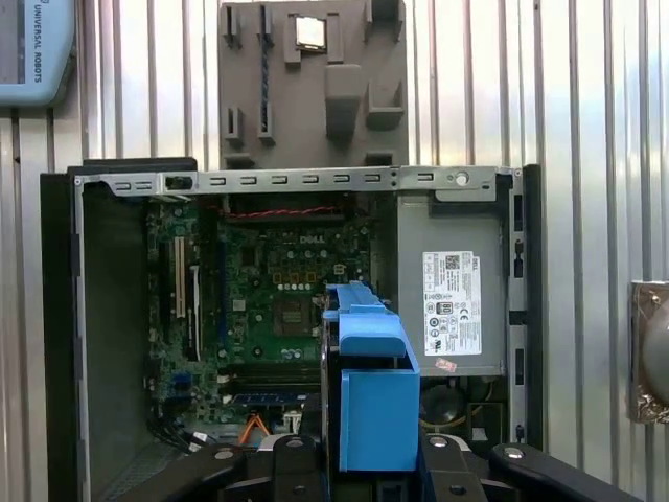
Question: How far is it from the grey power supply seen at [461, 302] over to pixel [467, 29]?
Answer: 13.3 inches

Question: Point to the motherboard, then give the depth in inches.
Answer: [282, 302], 17.7 inches

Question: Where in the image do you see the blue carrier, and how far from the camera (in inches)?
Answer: [370, 404], 4.2 inches

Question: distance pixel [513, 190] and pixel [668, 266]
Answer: 12.2 inches

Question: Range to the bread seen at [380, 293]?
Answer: not visible

